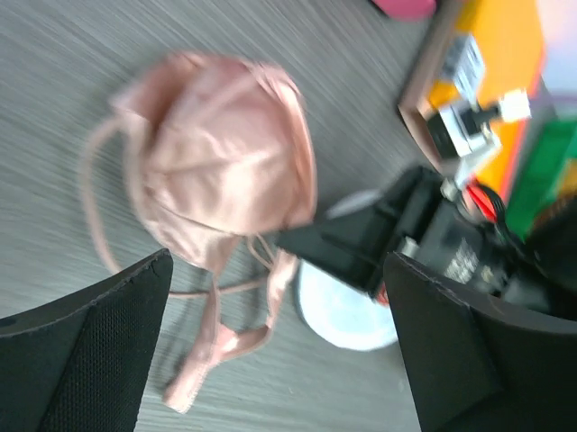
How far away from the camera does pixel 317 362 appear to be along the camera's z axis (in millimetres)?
357

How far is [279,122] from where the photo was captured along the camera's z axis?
0.247 meters

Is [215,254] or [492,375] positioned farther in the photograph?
[215,254]

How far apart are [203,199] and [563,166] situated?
64.0 centimetres

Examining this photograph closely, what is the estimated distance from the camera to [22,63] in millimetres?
196

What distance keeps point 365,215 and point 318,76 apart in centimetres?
14.8

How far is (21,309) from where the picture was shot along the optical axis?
8.11 inches

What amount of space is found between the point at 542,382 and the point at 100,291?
0.105 meters

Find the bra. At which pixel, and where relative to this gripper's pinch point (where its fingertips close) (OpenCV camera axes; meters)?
[225,166], offset (-0.037, -0.051, 0.075)

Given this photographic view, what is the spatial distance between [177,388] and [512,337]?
258mm

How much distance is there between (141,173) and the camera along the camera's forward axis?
8.51 inches

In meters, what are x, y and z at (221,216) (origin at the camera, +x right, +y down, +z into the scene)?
(-0.044, -0.001, 0.229)

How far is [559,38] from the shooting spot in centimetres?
57.7

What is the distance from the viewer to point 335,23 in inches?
12.95

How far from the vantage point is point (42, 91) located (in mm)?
203

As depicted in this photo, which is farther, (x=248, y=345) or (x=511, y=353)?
(x=248, y=345)

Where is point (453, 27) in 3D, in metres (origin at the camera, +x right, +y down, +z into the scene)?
(0.190, -0.221, 0.406)

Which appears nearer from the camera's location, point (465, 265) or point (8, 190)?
point (8, 190)
